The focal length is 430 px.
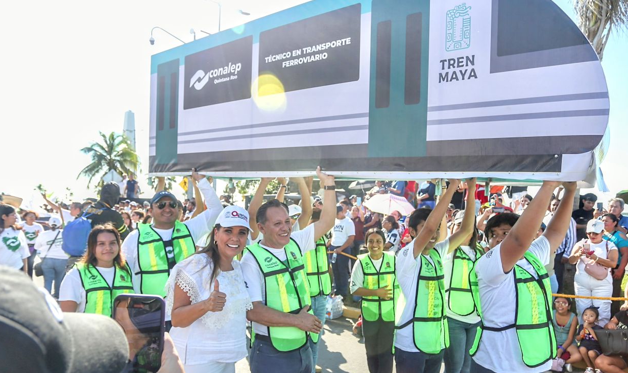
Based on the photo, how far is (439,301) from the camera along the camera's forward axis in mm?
3339

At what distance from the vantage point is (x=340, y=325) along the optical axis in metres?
7.04

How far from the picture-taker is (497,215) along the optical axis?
120 inches

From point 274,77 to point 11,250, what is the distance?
4425 millimetres

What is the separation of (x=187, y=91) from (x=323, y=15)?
5.85 feet

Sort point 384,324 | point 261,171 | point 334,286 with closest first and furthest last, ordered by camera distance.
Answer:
point 261,171 < point 384,324 < point 334,286

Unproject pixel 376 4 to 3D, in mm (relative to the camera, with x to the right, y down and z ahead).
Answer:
(454, -1316, 3194)

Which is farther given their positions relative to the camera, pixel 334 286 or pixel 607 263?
pixel 334 286

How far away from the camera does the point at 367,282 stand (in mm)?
4776

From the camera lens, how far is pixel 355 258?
8771mm

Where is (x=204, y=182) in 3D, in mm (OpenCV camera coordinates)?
(-1070, -35, 4239)

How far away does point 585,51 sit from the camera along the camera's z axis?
2.44 m

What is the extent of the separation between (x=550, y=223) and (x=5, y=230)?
6255mm

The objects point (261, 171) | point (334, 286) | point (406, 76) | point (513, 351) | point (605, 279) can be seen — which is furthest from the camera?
point (334, 286)

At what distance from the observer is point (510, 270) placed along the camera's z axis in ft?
8.15

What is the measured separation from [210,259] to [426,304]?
1.65m

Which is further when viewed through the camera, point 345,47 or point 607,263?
point 607,263

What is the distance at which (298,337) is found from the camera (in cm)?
282

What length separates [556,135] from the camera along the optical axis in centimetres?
250

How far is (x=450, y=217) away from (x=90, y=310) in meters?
4.97

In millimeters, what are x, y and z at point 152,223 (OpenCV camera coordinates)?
(-1509, 344, 4056)

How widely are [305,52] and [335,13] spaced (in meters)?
0.38

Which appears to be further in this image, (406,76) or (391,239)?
(391,239)
